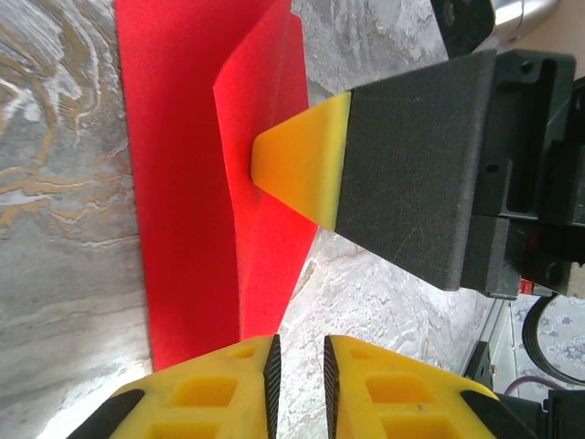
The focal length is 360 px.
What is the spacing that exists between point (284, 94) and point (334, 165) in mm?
82

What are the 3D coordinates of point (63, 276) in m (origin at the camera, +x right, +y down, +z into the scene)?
(-0.061, 0.015, 0.092)

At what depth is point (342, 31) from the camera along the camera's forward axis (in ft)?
0.685

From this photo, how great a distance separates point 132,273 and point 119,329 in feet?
0.053

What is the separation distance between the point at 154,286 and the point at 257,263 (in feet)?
0.144

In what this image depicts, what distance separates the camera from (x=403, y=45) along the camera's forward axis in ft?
0.930

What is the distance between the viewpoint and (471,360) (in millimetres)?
404

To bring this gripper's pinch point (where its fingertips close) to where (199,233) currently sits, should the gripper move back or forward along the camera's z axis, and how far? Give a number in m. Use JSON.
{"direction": "forward", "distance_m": 0.030}

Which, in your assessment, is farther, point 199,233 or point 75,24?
point 199,233

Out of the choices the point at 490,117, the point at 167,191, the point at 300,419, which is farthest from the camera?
the point at 300,419

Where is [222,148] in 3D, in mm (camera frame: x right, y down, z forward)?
(-26, -25, 128)

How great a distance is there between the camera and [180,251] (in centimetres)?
11.8

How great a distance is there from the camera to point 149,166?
0.111 metres

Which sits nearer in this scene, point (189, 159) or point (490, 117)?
point (490, 117)

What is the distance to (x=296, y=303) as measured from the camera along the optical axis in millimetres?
166

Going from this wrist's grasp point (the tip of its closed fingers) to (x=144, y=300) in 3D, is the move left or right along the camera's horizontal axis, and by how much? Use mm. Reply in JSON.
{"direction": "left", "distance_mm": 48}

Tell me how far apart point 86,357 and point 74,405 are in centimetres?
1.2

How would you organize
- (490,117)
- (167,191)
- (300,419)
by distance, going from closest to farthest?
1. (490,117)
2. (167,191)
3. (300,419)

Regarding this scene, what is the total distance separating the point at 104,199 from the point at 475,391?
0.101 metres

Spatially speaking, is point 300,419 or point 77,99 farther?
point 300,419

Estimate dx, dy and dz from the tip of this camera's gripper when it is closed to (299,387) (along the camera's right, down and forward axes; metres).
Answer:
(0.000, 0.042, 0.072)

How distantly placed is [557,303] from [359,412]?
2.141 ft

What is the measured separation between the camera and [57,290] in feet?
0.298

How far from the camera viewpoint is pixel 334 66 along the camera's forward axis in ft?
0.656

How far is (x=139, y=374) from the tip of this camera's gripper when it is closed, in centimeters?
5.2

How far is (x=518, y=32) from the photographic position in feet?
0.421

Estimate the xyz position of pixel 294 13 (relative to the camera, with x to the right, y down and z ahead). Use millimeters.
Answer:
(-1, -100, 173)
